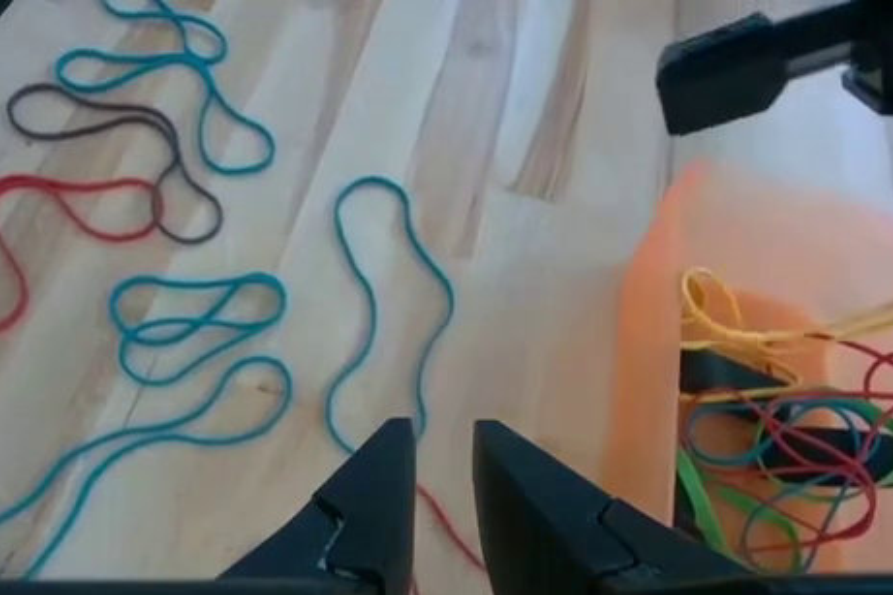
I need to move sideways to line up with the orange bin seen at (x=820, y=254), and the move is 0.192 m to the right.
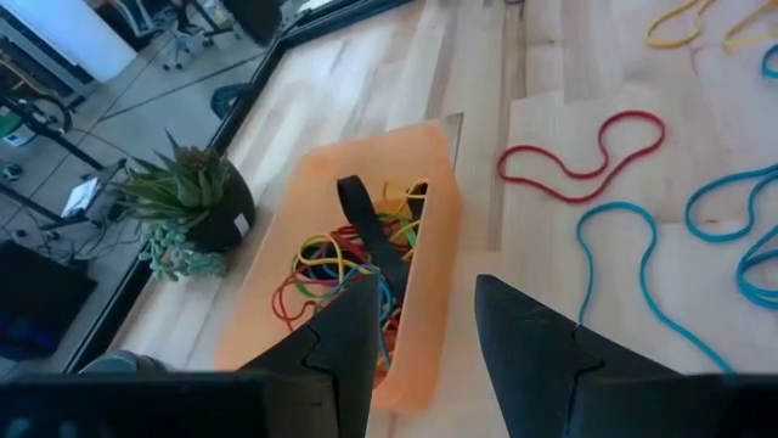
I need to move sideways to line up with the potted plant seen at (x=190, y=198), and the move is 0.187 m to the left.
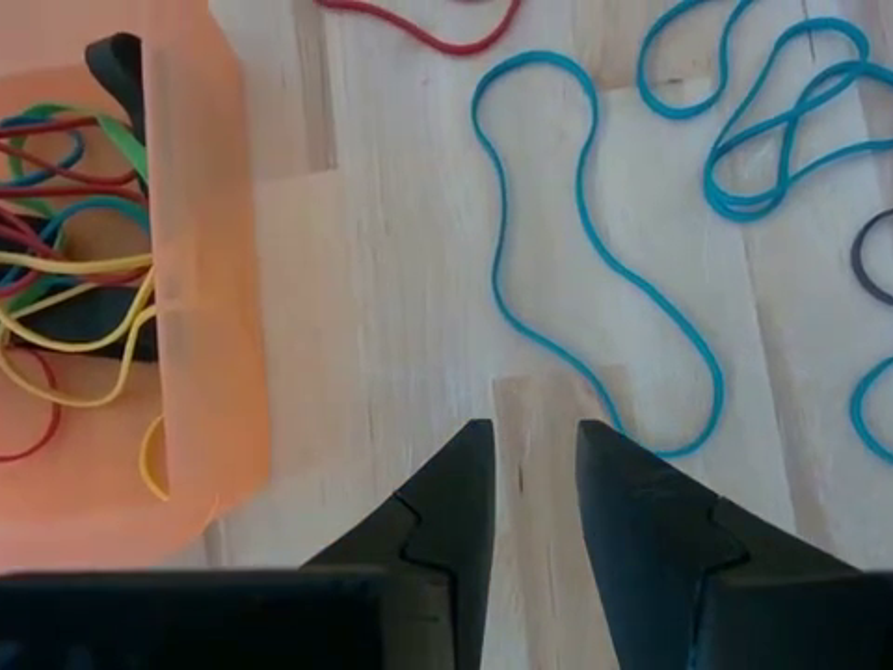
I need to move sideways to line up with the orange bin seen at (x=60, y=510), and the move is 0.153 m to the left.
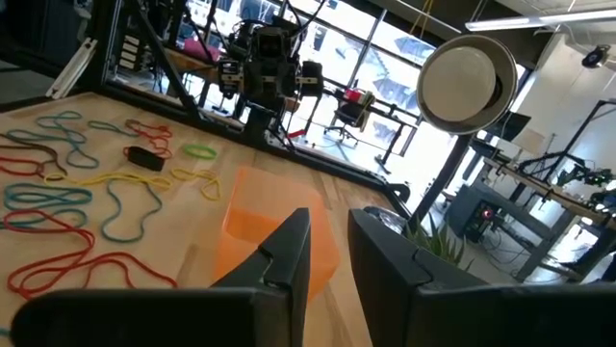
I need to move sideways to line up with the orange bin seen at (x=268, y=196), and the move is 0.069 m to the left.
